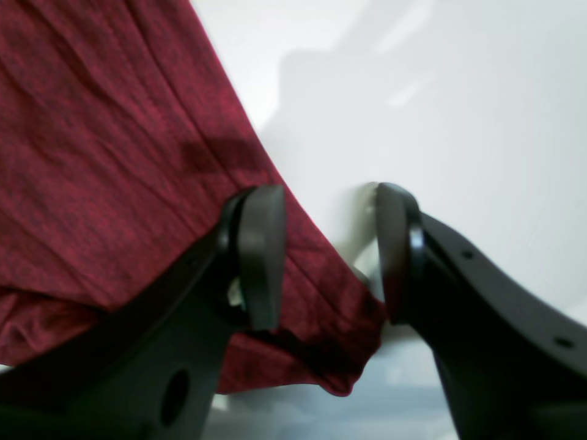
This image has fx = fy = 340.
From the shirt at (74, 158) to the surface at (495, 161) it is 157 mm.
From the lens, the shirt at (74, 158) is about 136 mm away.
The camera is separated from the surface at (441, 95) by 106 mm.
